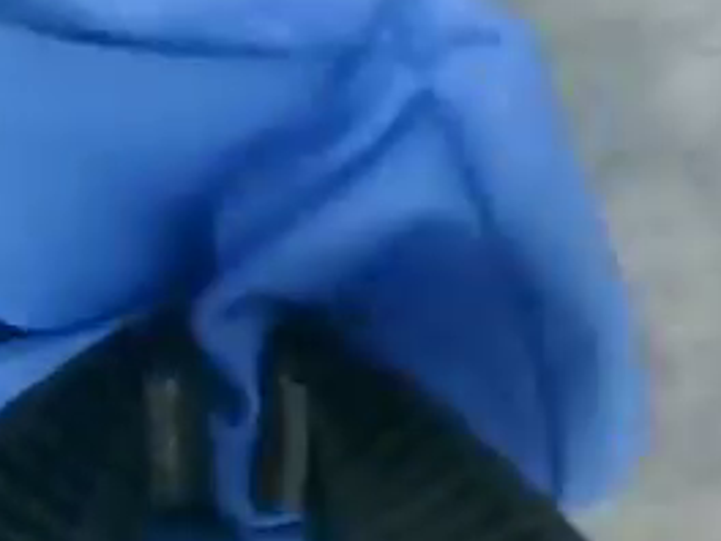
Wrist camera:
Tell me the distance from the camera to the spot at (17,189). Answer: 12.3 centimeters
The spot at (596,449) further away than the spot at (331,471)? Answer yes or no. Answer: yes
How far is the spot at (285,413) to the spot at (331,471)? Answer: 1.3 centimeters
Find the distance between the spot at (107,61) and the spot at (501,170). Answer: 4.0 centimeters
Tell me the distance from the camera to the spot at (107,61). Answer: 11.9 centimeters
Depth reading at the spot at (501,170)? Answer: 12.3 centimeters
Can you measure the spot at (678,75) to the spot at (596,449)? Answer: 4.0 centimeters
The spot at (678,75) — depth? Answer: 13.2 centimeters
